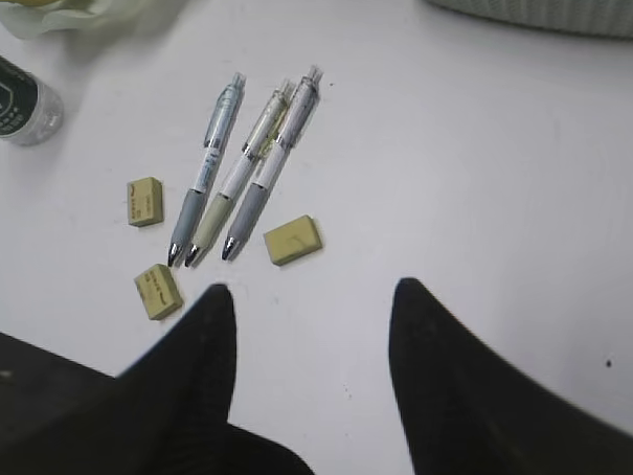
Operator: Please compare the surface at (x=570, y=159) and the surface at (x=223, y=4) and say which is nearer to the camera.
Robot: the surface at (x=570, y=159)
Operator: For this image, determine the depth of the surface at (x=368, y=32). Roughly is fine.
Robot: 336 mm
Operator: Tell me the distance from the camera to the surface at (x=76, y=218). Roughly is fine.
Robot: 381 mm
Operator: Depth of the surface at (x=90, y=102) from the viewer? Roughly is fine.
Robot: 401 mm
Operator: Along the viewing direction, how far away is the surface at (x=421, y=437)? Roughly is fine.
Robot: 99 mm
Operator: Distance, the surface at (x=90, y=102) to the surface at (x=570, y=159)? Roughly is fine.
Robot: 344 mm
